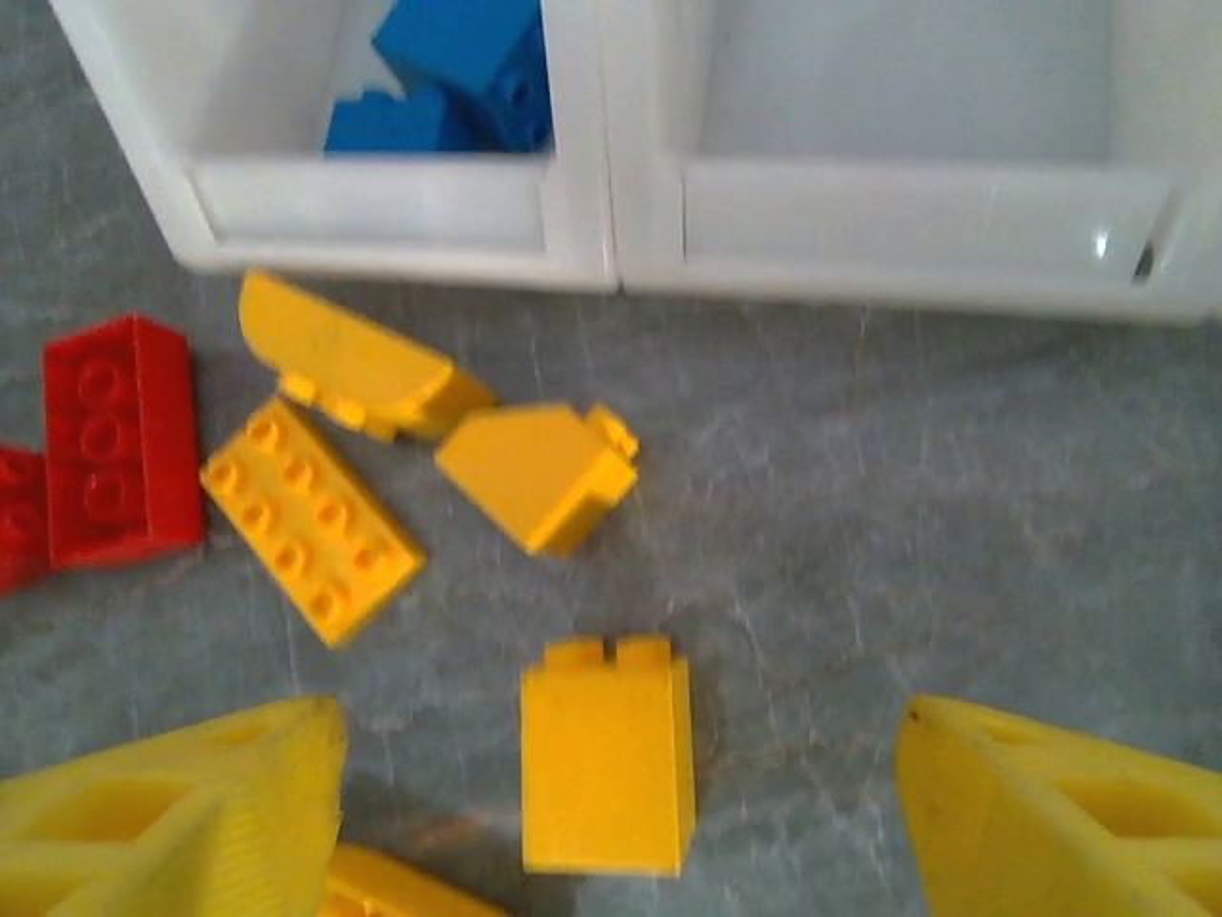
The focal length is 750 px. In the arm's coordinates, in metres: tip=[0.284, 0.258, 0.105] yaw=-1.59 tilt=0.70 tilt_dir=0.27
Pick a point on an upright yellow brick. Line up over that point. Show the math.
Upright yellow brick: pixel (608, 755)
Where the gripper would land: (698, 684)
Error right in the image ≈ -0.016 m
Error up in the image ≈ -0.013 m
Image right, in the arm's axes = (cos(yaw), sin(yaw)) = (cos(-1.59), sin(-1.59)) = (-0.019, -1.000)
Image up, in the arm's axes = (-sin(yaw), cos(yaw)) = (1.000, -0.019)
Move = error right × image right + error up × image up = -0.016 × (-0.019, -1.000) + (-0.013) × (1.000, -0.019) = (-0.013, 0.016) m
Goal = tip + move = (0.284, 0.258) + (-0.013, 0.016) = (0.271, 0.274) m
Distance to move = √((-0.013)² + 0.016²) = 0.021 m
Already lined up (within 0.02 m)? 0.021 ≥ 0.02, so no
